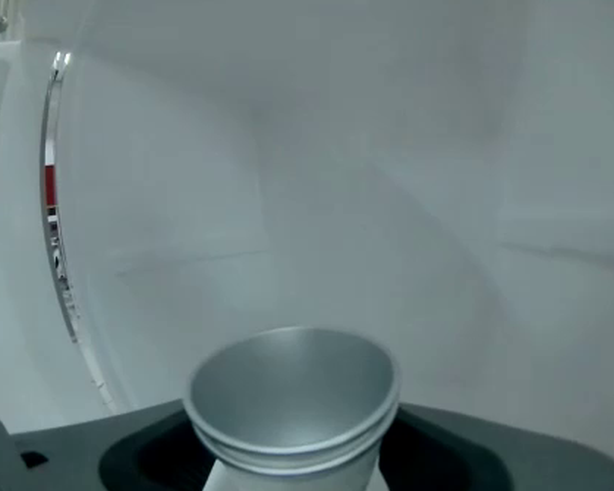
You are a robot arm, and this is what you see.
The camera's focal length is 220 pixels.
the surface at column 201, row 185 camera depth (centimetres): 30.6
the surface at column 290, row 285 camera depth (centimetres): 29.5
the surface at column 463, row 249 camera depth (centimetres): 24.0
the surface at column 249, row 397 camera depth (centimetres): 7.6
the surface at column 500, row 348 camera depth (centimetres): 22.6
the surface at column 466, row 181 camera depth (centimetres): 23.4
